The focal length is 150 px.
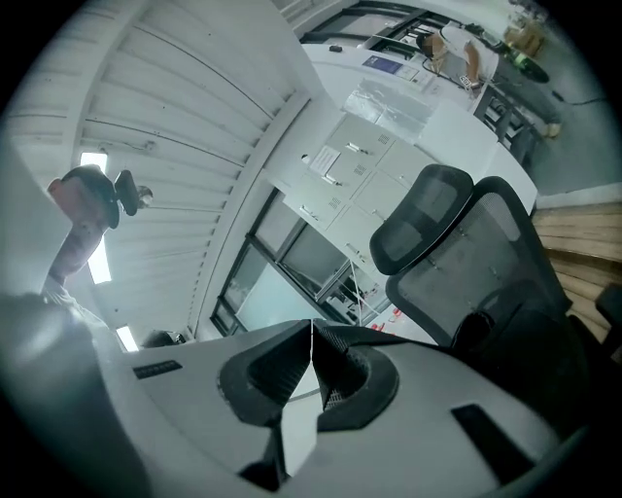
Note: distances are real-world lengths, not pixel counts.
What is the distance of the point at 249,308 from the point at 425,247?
9.242ft

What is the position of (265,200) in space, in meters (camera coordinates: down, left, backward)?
(-0.711, 0.694, -2.110)

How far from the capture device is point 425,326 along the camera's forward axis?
0.403 meters

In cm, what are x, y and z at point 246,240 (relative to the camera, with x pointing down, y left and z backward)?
(-12.3, 108.6, -232.4)

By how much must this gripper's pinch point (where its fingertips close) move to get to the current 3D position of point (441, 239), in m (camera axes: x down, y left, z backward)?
(-0.079, -0.409, -0.264)

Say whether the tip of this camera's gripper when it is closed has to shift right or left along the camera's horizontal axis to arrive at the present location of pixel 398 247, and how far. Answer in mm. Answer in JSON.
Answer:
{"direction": "right", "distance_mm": 274}

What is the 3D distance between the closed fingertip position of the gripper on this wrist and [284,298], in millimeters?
2192

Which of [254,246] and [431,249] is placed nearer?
[431,249]

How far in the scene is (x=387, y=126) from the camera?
84.0cm

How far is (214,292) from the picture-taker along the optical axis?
2598mm

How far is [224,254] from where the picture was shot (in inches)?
86.41

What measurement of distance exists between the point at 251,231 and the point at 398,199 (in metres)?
2.119

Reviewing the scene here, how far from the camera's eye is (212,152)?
1264 millimetres

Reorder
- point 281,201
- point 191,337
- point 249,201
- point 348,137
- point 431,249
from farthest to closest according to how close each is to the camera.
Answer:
1. point 191,337
2. point 281,201
3. point 249,201
4. point 348,137
5. point 431,249

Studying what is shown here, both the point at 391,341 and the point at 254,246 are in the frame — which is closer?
the point at 391,341

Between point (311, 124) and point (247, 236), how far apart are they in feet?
6.085

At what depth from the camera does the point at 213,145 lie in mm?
1218

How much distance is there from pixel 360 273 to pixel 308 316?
3.117 feet

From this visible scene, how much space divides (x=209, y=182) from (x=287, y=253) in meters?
1.383

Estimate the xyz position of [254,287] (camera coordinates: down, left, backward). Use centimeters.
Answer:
(67.1, 98.7, -238.0)

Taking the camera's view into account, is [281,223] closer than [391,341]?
No

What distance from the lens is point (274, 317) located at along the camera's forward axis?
2.261 m

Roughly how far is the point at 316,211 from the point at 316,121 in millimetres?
1293

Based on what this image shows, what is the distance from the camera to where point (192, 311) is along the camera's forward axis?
8.934 feet

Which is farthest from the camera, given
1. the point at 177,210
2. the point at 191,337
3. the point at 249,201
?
the point at 191,337

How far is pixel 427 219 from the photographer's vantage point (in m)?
0.355

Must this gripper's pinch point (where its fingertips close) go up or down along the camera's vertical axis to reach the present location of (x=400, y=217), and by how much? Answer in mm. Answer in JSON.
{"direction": "up", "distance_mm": 152}
